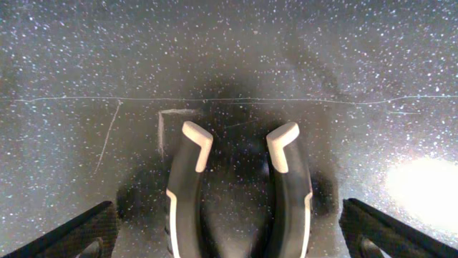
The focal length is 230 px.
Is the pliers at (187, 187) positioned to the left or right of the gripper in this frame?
left
